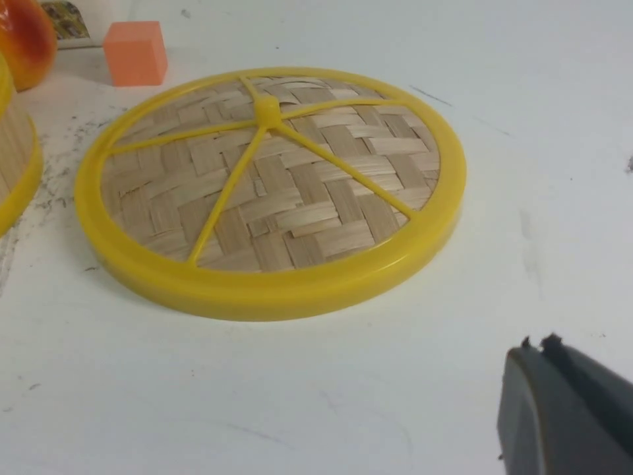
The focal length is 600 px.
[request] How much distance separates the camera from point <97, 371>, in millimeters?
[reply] 266 millimeters
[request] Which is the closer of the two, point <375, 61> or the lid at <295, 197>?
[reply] the lid at <295, 197>
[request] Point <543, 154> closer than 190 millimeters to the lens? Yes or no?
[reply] no
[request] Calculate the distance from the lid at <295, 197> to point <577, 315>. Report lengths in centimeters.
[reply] 14.6 centimeters
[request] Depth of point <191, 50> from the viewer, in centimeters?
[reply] 50.4 centimeters
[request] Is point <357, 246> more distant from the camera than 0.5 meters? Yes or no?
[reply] no
